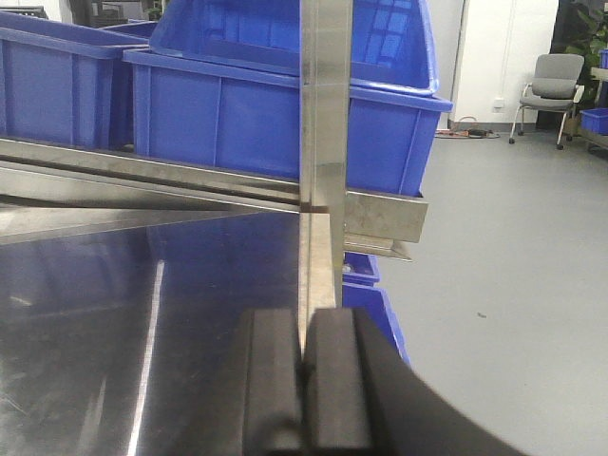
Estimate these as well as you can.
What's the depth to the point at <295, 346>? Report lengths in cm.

9.9 cm or so.

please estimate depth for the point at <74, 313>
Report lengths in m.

The point at <74, 313> sits about 0.393 m away.

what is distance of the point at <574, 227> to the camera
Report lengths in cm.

It's roughly 223.2 cm from the lens.

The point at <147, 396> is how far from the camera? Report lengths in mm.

Roughly 304 mm.

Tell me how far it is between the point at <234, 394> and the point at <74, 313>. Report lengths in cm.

35.8 cm

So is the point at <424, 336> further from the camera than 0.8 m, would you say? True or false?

true

